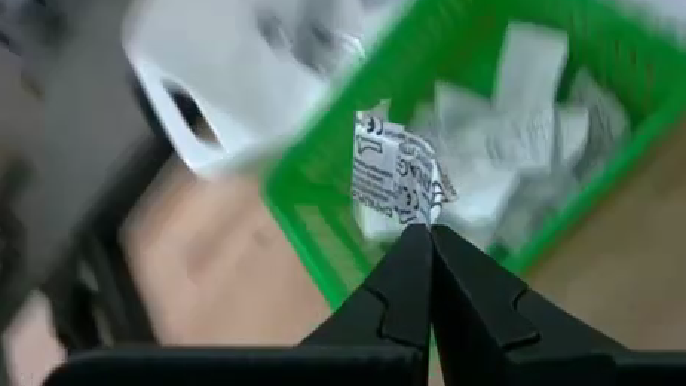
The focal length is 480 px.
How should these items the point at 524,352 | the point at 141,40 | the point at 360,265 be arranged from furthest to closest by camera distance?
the point at 141,40
the point at 360,265
the point at 524,352

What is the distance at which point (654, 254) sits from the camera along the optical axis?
182 mm

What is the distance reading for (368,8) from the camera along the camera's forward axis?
288 mm

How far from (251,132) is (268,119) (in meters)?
0.020

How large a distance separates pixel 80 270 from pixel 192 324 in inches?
5.06

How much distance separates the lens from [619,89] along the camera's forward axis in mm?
183

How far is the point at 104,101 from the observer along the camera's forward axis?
7.388ft

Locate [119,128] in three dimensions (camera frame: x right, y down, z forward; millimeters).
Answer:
(-957, -281, 2131)

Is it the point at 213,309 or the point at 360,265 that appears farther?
the point at 213,309

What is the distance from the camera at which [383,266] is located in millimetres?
82

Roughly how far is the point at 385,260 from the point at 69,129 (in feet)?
8.788

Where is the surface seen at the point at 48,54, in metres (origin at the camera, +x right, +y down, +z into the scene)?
(-1.627, -0.772, 2.740)

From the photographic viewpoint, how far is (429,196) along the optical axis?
0.403 ft

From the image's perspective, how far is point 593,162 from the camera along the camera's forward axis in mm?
189

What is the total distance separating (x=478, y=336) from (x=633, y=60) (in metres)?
0.142

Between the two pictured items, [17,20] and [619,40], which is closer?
[619,40]

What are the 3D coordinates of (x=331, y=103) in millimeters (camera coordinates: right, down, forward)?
(-5, -42, 222)

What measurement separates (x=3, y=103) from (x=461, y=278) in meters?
3.543

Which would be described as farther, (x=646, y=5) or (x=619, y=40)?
(x=619, y=40)

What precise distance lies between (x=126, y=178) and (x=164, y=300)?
107 mm

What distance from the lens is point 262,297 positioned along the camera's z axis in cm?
30.8

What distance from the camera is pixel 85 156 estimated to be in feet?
7.368

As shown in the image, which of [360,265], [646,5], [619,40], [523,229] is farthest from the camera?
[360,265]
